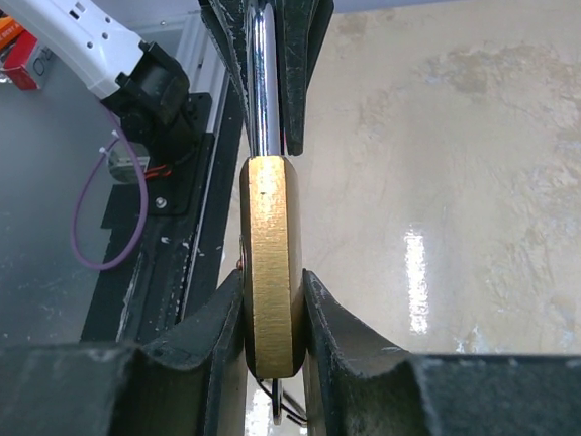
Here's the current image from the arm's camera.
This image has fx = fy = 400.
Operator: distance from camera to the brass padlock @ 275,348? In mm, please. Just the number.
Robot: 95
